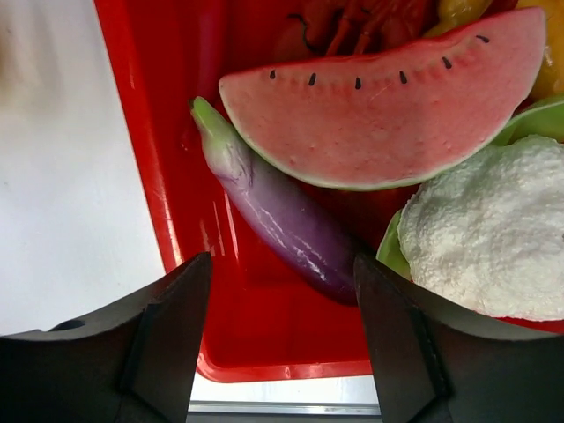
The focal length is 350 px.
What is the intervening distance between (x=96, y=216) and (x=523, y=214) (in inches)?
10.85

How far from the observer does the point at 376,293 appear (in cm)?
11.4

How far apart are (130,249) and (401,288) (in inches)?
9.07

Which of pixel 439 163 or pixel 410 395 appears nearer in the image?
pixel 410 395

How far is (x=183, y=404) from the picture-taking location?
110 mm

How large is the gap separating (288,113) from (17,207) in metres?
0.235

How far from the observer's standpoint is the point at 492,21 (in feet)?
0.512

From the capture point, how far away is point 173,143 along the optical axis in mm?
171

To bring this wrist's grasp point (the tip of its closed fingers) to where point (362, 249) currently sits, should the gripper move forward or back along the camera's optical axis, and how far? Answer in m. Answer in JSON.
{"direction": "forward", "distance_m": 0.067}

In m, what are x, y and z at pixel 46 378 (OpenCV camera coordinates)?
(-0.036, 0.025, 0.051)

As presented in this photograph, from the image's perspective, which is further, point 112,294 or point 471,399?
point 112,294

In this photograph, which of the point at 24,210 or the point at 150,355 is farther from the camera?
the point at 24,210

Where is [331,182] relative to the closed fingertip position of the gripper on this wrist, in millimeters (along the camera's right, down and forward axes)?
(23, -34, 9)

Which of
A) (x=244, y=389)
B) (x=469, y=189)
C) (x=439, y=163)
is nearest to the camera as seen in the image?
(x=439, y=163)

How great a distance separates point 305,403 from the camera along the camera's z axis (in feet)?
1.039

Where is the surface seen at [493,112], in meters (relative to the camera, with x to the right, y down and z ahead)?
(0.093, -0.046, 0.153)

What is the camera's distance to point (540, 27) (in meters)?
0.153

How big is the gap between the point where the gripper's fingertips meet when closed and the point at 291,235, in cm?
4.8

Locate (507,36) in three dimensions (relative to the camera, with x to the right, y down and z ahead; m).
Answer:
(0.100, -0.081, 0.154)

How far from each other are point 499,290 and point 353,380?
0.177 m

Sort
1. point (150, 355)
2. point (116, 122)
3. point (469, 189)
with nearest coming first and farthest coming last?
point (150, 355) < point (469, 189) < point (116, 122)

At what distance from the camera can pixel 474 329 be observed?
0.224 feet

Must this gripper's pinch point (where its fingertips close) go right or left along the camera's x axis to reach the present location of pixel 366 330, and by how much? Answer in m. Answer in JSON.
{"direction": "right", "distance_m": 0.032}

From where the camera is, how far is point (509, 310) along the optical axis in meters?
0.181

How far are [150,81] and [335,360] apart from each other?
17.7cm

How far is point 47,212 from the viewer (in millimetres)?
263

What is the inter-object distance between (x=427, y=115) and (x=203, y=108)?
0.346 ft
